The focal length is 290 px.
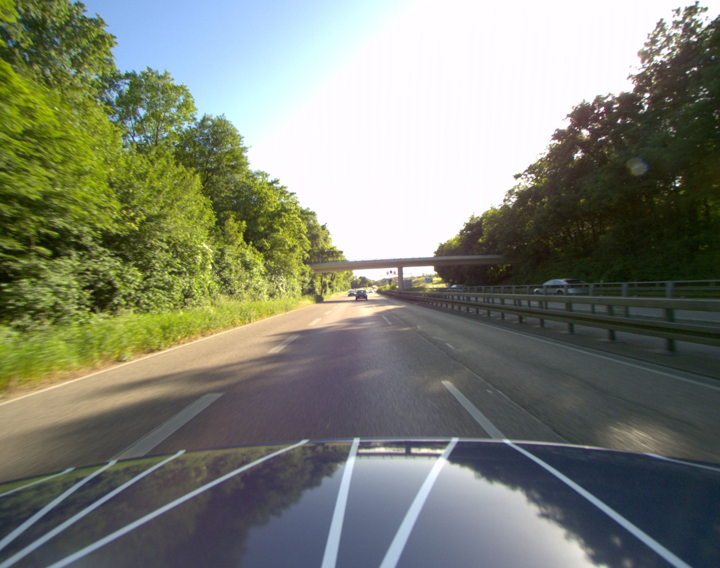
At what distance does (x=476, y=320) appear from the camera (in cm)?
1346

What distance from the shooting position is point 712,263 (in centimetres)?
1994

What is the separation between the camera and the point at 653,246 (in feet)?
76.5

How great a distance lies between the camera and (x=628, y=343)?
7.21 meters

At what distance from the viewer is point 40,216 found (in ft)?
24.4

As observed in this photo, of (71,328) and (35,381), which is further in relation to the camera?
(71,328)

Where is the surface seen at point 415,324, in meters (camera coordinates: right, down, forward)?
(2.53, 1.86, 13.41)

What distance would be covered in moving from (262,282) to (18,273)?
16.1 m

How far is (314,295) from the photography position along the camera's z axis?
4051 centimetres

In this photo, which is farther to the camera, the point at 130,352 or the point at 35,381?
the point at 130,352

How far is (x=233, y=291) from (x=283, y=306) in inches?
159

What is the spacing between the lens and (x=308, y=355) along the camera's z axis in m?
7.66

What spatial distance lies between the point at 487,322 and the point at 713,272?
19.3 m

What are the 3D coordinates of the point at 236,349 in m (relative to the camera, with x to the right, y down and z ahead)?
(-3.72, 1.97, 8.63)

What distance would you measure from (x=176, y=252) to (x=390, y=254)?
120 ft

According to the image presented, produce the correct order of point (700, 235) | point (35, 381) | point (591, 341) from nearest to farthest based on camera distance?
point (35, 381), point (591, 341), point (700, 235)

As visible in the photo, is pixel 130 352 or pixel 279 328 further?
pixel 279 328

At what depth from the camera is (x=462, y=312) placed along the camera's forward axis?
55.9 ft

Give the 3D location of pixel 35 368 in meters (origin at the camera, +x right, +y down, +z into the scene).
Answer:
(-5.77, 1.51, 5.07)

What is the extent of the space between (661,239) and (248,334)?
30.2m

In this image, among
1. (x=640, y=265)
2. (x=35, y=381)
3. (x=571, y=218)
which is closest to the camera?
(x=35, y=381)

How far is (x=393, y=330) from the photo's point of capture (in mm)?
11665

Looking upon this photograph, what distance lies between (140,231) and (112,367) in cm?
853
